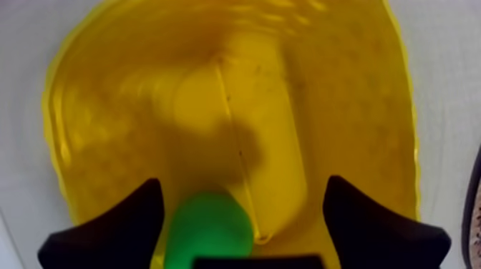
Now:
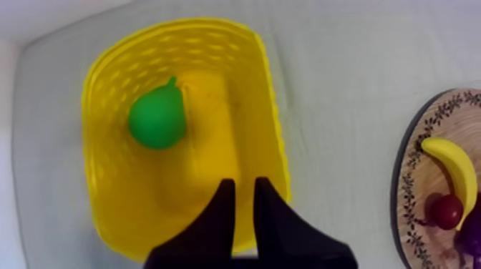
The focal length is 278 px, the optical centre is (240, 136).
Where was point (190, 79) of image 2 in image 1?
[225, 47]
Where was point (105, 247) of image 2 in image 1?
out of view
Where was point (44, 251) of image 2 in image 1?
out of view
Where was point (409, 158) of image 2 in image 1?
out of view
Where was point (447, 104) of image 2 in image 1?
out of view
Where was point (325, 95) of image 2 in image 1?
[412, 70]
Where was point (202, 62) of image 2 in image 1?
[250, 21]
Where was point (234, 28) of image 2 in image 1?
out of view
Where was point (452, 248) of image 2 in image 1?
out of view
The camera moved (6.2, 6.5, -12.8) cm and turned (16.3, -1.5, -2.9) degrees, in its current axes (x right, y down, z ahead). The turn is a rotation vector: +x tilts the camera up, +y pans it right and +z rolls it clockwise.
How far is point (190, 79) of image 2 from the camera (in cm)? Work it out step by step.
In image 1: (225, 47)
Lens distortion: small
With the camera's turn undone = (225, 47) rotated by (-16.3, 1.5, 2.9) degrees = (235, 129)
Parallax in y = 129 - 79 = 50 px
Pixels from centre = 129 - 136 = -7 px
Depth = (focal length * move down - pixels from centre * move ahead) / parallax = (278 * 6.5 - (-7) * (-12.8)) / 50 = (1807 - 89.6) / 50 = 1717.4 / 50 = 34.3 cm
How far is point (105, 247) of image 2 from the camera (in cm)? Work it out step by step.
In image 1: out of view, so can't triangulate
Depth by eye ~ 33.8 cm
